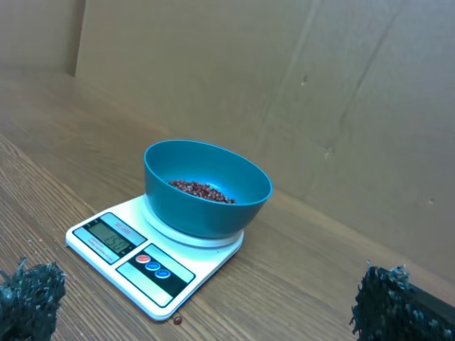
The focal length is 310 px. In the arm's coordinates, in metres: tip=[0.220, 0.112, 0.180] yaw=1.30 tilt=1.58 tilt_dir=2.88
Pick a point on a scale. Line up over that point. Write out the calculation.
Scale: at (157, 261)
Spot straight below the gripper: below the picture
Error right in the picture ≈ -0.012 m
Error up in the picture ≈ 0.194 m
Picture right, in the arm's axes = (cos(yaw), sin(yaw)) = (cos(1.30), sin(1.30)) = (0.267, 0.964)
Picture up, in the arm's axes = (-sin(yaw), cos(yaw)) = (-0.964, 0.267)
Move = error right · picture right + error up · picture up = -0.012 · (0.267, 0.964) + 0.194 · (-0.964, 0.267) = (-0.190, 0.040) m
New position = tip + move = (0.220, 0.112) + (-0.190, 0.040) = (0.030, 0.152) m
Distance to move = √((-0.190)² + 0.040²) = 0.194 m
Lined up to begin with (within 0.02 m)? 0.194 ≥ 0.02, so no
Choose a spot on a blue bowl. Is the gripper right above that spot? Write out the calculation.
Blue bowl: at (179, 159)
Spot straight below the gripper: below the picture
Error right in the picture ≈ -0.020 m
Error up in the picture ≈ 0.350 m
Picture right, in the arm's axes = (cos(yaw), sin(yaw)) = (cos(1.30), sin(1.30)) = (0.267, 0.964)
Picture up, in the arm's axes = (-sin(yaw), cos(yaw)) = (-0.964, 0.267)
Move = error right · picture right + error up · picture up = -0.020 · (0.267, 0.964) + 0.350 · (-0.964, 0.267) = (-0.343, 0.074) m
New position = tip + move = (0.220, 0.112) + (-0.343, 0.074) = (-0.123, 0.186) m
Distance to move = √((-0.343)² + 0.074²) = 0.351 m
Lined up (within 0.02 m)? 0.351 ≥ 0.02, so no
